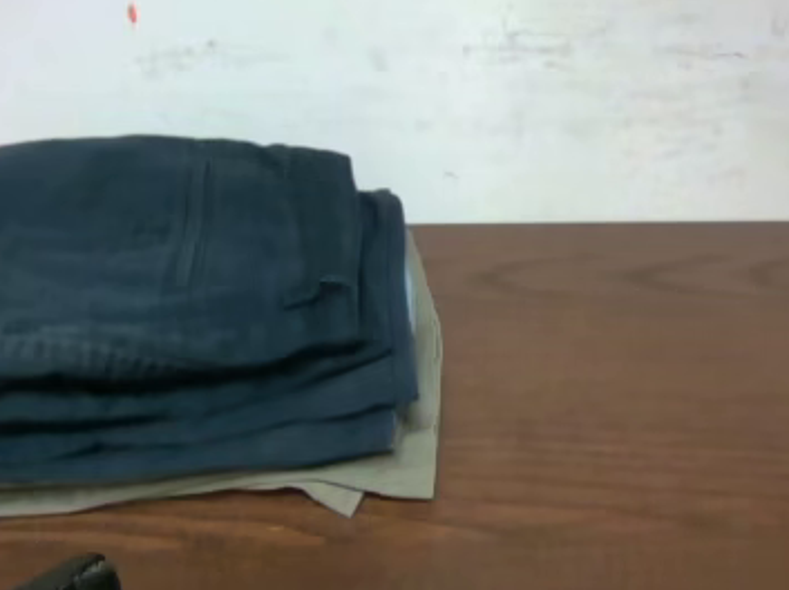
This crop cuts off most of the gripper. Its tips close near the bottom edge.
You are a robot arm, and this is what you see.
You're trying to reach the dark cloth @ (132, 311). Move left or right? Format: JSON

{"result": "left"}

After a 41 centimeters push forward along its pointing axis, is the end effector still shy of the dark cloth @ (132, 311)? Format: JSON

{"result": false}

